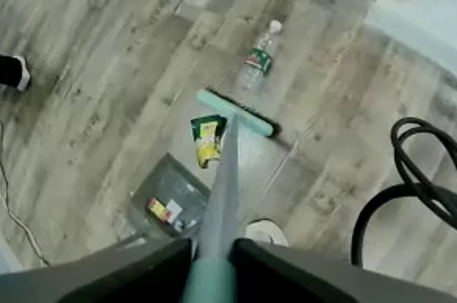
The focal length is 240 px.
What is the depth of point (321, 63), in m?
0.698
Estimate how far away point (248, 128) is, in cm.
74.0
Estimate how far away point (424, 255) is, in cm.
53.2
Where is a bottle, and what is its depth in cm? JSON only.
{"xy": [259, 60], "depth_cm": 68.8}
